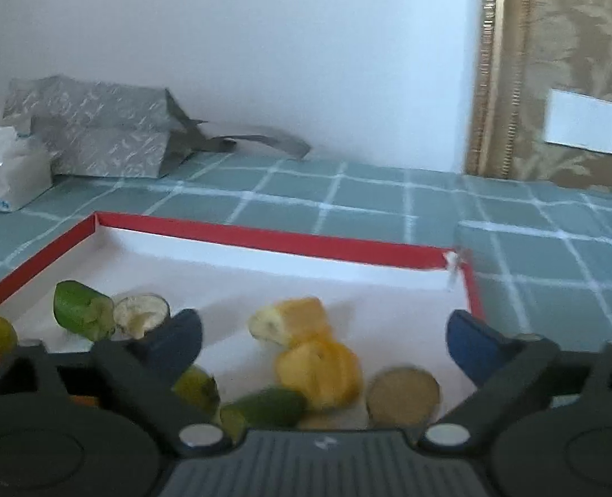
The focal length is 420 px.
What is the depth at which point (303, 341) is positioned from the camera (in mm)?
236

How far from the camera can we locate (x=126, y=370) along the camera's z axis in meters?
0.08

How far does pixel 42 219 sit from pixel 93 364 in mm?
421

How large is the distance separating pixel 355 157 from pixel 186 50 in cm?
39.3

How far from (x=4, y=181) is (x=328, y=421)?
17.59 inches

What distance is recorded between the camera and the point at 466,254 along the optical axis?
0.990 feet

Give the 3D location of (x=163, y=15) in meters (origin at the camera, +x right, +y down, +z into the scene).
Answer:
(-0.290, -0.454, 0.709)

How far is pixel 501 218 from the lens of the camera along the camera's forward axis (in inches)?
17.95

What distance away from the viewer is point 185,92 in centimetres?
77.4

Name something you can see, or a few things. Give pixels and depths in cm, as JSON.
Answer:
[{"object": "round slice", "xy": [402, 396], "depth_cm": 19.0}]

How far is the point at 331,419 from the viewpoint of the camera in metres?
0.21

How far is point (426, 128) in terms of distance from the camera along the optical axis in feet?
2.38

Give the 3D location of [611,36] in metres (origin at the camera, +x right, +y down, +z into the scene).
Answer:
(0.513, -0.345, 0.501)

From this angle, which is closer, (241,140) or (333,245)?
(333,245)

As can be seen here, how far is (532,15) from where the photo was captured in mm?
522

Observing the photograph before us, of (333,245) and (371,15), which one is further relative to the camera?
(371,15)

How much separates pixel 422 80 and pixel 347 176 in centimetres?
28.5

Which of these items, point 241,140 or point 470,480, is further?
point 241,140
